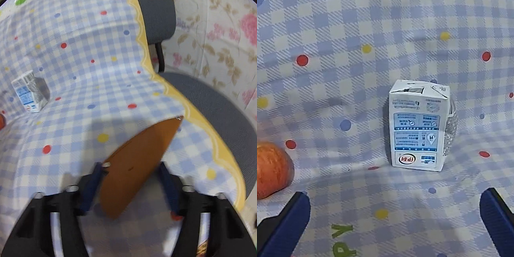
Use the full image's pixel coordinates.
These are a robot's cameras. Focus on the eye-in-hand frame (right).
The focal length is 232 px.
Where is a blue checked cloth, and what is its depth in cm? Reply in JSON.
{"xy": [357, 37], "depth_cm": 23.6}
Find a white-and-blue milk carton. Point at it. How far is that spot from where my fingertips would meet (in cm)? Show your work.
Where the fingertips would meet: at (394, 192), depth ≈ 13.1 cm
White-and-blue milk carton: at (420, 127), depth ≈ 27.0 cm
Forward = object depth - fingertip depth = 27.0 - 13.1 = 13.9 cm
Right of the fingertips ≈ 3.0 cm
Down from the fingertips ≈ -4.0 cm
Distance = √(forward² + right² + down²) = √(13.9² + 3.0² + (-4.0)²) = 14.8 cm
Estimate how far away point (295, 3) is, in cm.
20.2
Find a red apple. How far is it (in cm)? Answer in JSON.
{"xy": [260, 169], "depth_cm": 23.5}
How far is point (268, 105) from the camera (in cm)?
24.2
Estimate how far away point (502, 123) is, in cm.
36.4
